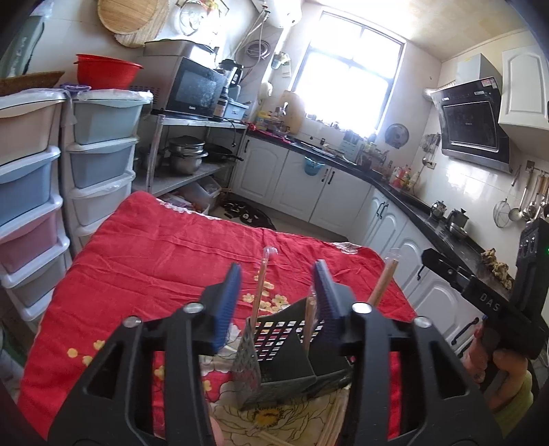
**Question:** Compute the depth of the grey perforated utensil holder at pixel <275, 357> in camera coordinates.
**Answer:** 0.25 metres.

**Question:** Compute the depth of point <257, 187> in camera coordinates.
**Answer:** 2.01 metres.

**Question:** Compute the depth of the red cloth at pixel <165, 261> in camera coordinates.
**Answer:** 0.36 metres.

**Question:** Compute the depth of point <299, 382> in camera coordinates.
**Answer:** 0.16 metres.

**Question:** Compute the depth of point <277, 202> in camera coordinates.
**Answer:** 2.03 metres.

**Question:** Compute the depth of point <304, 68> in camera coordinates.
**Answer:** 2.05 metres.

